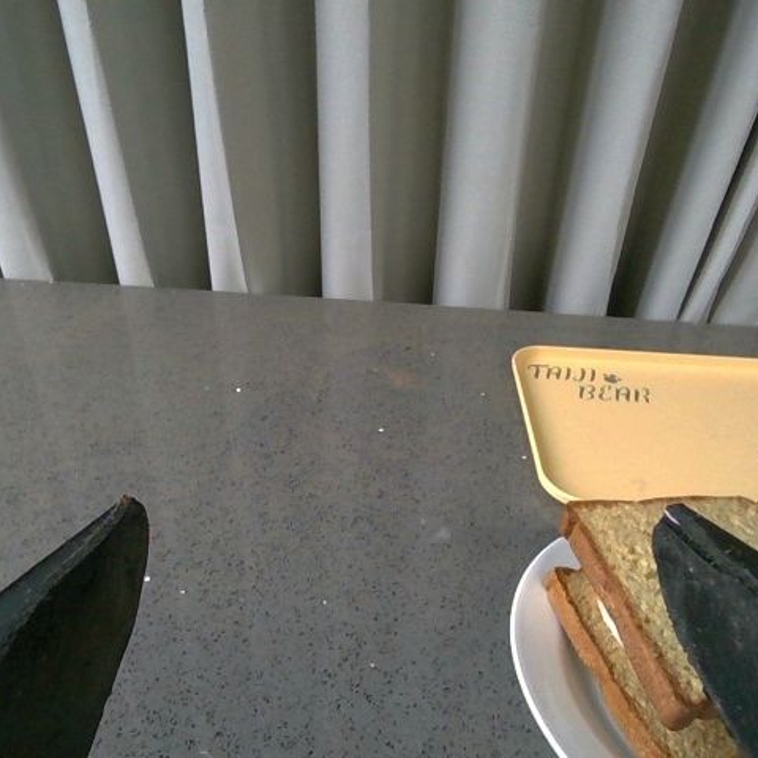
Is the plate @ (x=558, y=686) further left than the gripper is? No
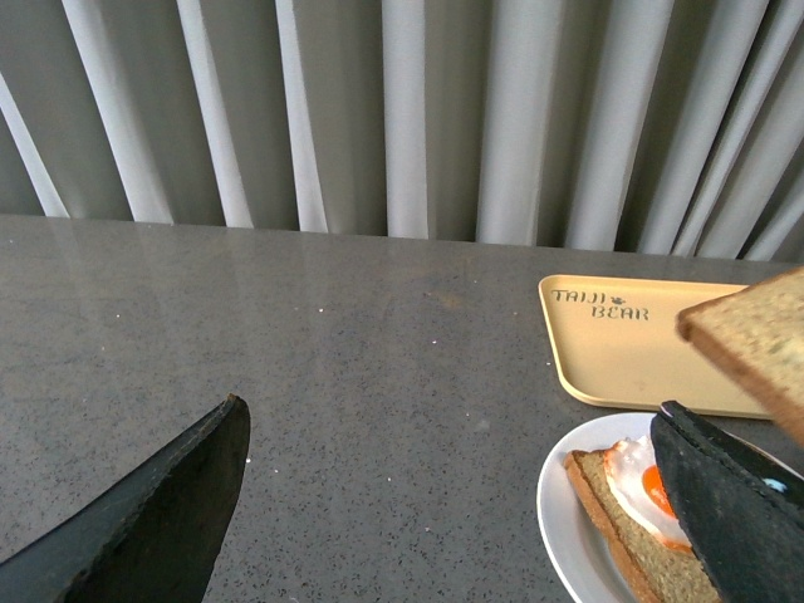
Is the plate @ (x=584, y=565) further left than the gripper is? No
